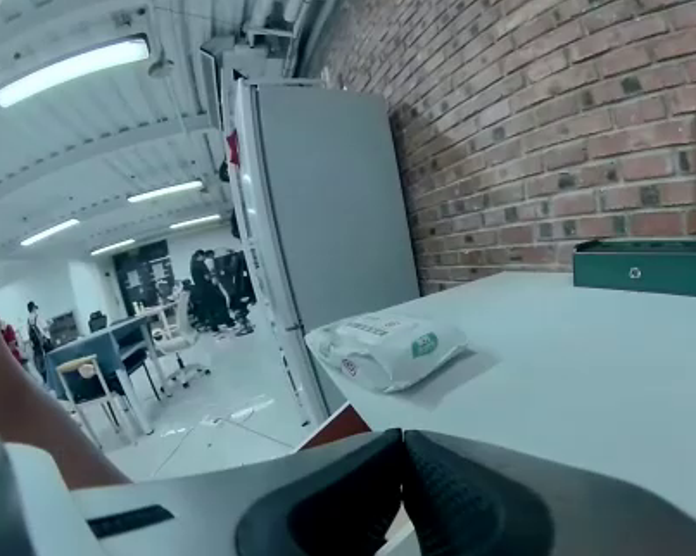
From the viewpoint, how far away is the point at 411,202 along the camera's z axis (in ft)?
3.651

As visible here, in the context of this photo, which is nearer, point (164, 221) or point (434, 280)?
point (434, 280)

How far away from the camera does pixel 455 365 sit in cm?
25.9

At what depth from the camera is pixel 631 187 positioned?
0.348 m

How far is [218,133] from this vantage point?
3341mm

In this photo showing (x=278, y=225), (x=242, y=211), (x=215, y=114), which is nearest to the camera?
(x=278, y=225)

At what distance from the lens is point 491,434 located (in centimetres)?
14.8

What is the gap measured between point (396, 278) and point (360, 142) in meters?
0.558

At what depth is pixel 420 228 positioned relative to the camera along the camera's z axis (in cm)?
109.5

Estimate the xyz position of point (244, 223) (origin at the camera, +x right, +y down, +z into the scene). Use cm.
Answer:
(-53.2, -27.9, 132.9)

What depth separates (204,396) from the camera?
215.0 centimetres

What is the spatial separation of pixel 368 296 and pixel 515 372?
0.786 m

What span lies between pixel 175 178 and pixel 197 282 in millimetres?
1708

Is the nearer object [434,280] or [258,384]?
[434,280]

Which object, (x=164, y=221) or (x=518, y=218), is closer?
(x=518, y=218)

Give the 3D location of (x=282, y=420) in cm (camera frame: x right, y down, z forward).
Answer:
(-44.9, 90.1, 155.0)

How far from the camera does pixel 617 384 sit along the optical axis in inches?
5.34

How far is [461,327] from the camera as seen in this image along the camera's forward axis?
36.7 centimetres

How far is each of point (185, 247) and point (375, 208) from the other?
4.246m

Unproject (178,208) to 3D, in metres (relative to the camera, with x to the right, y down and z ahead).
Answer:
(-2.819, -1.169, 4.075)

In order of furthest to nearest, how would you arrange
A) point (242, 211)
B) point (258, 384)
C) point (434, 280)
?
point (258, 384)
point (242, 211)
point (434, 280)

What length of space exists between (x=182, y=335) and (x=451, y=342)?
9.763 feet

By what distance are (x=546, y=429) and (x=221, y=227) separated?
4.922m
